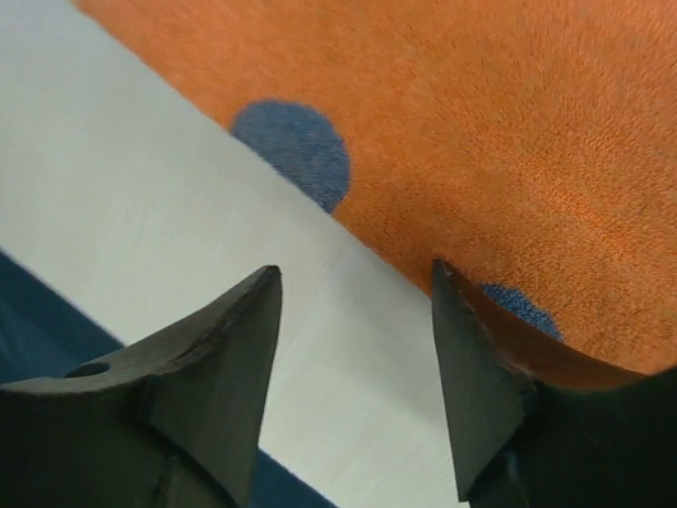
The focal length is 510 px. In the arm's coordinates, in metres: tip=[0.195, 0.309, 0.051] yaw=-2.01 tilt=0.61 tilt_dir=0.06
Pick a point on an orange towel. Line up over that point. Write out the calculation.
Orange towel: pixel (525, 92)
Where the gripper would land: (376, 251)
Error right in the image ≈ 0.043 m
Error up in the image ≈ 0.052 m
Image right, in the arm's axes = (cos(yaw), sin(yaw)) = (cos(-2.01), sin(-2.01)) = (-0.425, -0.905)
Image up, in the arm's axes = (-sin(yaw), cos(yaw)) = (0.905, -0.425)
Move = error right · image right + error up · image up = 0.043 · (-0.425, -0.905) + 0.052 · (0.905, -0.425) = (0.029, -0.061) m
Goal = tip + move = (0.195, 0.309) + (0.029, -0.061) = (0.224, 0.248) m
Length of the move = √(0.029² + (-0.061)²) = 0.068 m
Lined up already (within 0.02 m)? 0.068 ≥ 0.02, so no
